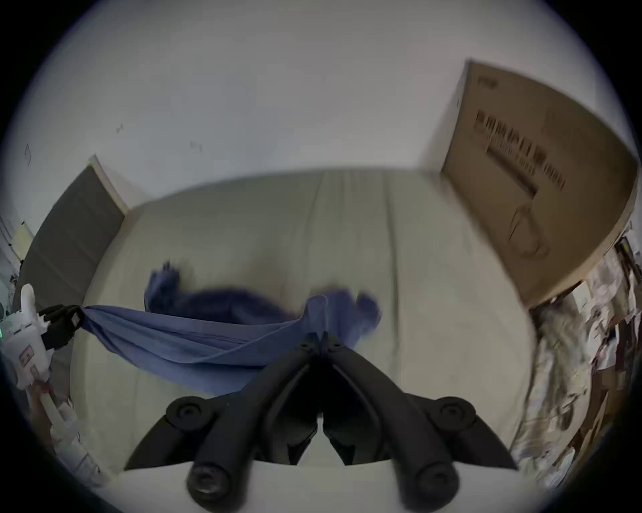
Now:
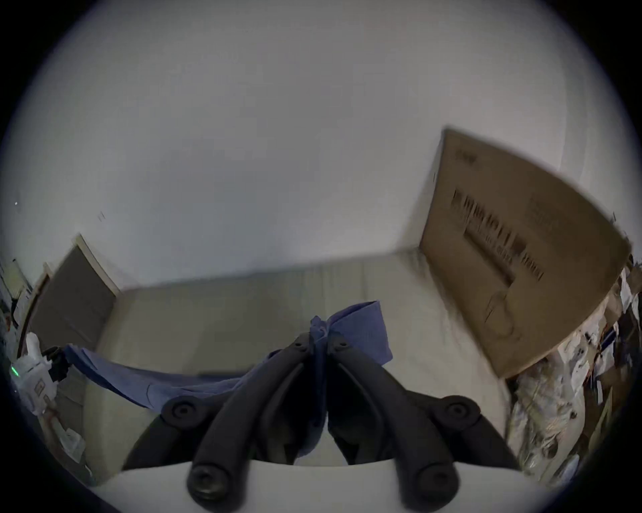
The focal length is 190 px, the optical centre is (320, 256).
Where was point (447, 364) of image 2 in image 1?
[474, 274]
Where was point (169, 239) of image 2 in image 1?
[185, 139]
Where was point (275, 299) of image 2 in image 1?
[288, 192]
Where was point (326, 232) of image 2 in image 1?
[348, 134]
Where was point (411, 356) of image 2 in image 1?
[436, 256]
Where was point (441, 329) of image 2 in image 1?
[466, 240]
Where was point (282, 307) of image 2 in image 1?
[295, 198]
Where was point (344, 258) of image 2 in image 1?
[364, 167]
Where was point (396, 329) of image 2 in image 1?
[418, 228]
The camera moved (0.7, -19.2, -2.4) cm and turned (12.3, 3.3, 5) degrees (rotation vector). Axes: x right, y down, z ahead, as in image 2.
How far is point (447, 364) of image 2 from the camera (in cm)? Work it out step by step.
Match in image 1: (474, 274)
Lens distortion: too large to triangulate
Depth by eye ≈ 36.5 cm
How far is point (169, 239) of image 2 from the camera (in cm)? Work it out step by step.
Match in image 1: (185, 139)
Lens distortion: too large to triangulate
Depth by eye ≈ 52.2 cm
